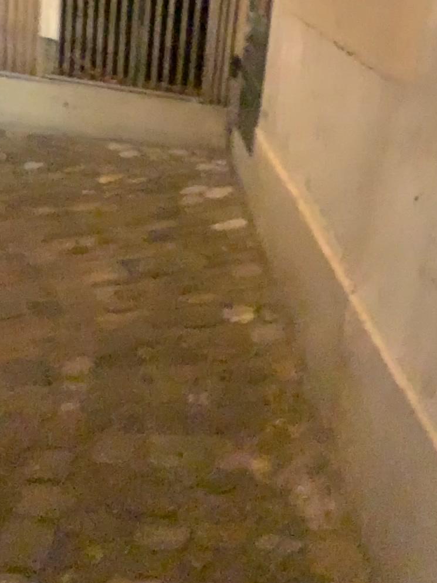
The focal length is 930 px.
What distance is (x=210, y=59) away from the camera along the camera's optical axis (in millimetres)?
3757

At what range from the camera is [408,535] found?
1.44m

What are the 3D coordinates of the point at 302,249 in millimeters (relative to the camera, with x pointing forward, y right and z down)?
(2199, 199, -100)

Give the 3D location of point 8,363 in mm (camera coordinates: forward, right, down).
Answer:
(2203, -495, 168)

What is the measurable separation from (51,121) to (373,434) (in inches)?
109

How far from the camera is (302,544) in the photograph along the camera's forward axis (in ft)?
5.68

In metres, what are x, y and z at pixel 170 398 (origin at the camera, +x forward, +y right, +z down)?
(2.14, -0.11, 0.24)

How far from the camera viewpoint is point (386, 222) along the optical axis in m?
1.64

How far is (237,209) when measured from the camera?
126 inches

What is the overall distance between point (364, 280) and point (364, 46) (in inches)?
18.2

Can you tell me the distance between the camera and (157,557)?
5.52 feet

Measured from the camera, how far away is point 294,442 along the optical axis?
2.00m

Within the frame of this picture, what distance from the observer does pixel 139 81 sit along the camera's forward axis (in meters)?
3.88

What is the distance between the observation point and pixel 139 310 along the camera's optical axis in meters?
2.51
